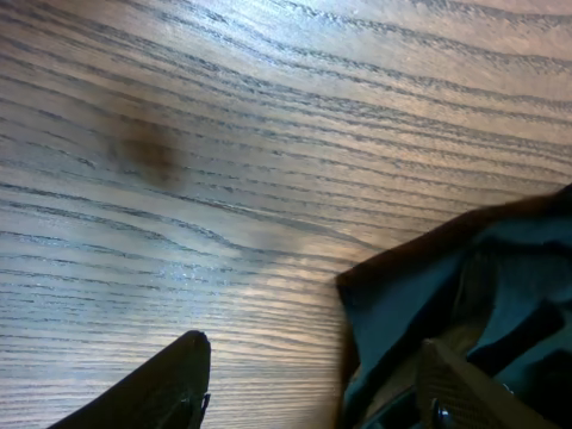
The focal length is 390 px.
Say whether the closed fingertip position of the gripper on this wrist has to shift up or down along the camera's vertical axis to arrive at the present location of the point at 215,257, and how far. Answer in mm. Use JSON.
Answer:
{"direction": "up", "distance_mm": 19}

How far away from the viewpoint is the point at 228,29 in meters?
0.098

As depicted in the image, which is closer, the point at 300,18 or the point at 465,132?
the point at 300,18

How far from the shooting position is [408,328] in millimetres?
172

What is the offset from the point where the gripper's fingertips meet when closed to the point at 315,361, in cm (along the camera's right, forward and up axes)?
(0.7, 8.4, -3.4)

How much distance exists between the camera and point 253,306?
149 millimetres

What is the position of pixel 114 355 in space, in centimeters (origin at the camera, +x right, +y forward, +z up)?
(-6.1, 14.3, -5.1)

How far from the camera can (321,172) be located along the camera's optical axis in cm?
12.7

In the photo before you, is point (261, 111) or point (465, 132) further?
point (465, 132)

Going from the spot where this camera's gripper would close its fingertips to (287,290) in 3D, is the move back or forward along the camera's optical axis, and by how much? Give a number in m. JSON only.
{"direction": "forward", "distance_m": 0.055}

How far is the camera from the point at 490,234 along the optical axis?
164 millimetres

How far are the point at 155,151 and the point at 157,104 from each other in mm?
13

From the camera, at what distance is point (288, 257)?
142mm

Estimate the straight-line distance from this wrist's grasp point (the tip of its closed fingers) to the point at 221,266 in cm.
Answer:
5.2

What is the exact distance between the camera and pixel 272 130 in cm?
11.5

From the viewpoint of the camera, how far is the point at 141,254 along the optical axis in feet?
0.409

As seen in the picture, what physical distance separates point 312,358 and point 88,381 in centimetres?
9.0

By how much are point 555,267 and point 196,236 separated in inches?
6.62

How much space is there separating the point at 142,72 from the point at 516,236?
16.2 centimetres

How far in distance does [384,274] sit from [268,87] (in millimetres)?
92

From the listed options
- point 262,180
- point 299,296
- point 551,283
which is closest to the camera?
point 262,180

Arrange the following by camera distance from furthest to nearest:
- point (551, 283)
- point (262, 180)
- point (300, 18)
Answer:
point (551, 283) > point (262, 180) > point (300, 18)

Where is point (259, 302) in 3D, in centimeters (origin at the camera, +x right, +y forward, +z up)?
(-1.0, 14.9, -3.3)

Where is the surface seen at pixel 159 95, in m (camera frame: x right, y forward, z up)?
(-0.033, 0.102, 0.031)

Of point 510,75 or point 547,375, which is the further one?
point 547,375

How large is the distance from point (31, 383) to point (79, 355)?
1.8 cm

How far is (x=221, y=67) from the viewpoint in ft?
0.336
